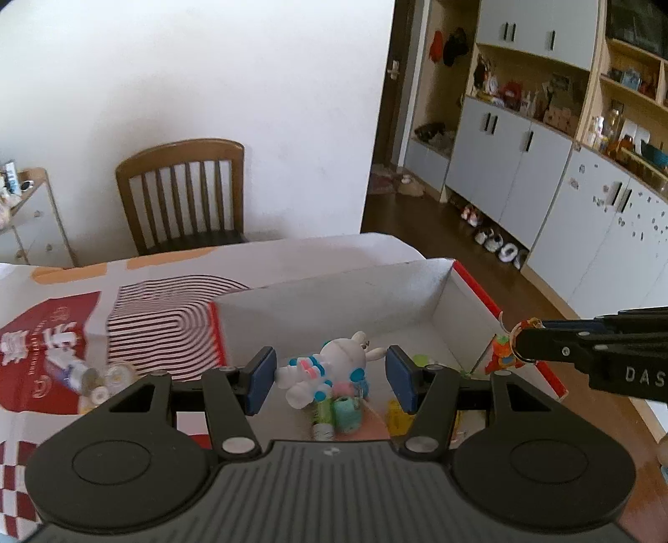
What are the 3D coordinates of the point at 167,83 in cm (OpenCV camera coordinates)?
(-52.2, -61.9, 75.3)

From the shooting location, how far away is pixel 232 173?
1.006 meters

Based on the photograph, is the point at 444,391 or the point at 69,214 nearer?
the point at 444,391

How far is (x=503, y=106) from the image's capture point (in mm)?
1717

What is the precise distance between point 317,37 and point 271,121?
347 mm

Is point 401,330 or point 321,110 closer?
point 401,330

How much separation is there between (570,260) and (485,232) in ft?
2.326

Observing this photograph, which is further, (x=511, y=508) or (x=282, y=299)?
(x=282, y=299)

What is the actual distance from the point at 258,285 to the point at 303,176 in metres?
0.827

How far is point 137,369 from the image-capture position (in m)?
0.305

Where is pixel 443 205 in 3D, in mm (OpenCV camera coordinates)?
(965, -625, 2528)

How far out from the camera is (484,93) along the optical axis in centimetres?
187.6

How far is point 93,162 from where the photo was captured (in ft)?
2.609

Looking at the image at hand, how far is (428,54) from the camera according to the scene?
219.2cm

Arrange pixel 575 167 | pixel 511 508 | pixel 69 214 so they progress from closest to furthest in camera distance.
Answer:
pixel 511 508 → pixel 69 214 → pixel 575 167

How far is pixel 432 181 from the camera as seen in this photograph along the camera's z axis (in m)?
2.574

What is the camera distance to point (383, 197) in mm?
2519

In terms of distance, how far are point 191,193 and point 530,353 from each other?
3.681 ft

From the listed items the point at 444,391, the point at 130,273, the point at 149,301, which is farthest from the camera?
the point at 130,273

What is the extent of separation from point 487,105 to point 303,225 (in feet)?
5.452

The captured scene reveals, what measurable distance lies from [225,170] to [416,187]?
77.53 inches

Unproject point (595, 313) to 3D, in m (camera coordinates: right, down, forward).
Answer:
(1.543, 0.208, 1.329)

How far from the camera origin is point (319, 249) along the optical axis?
0.524 meters
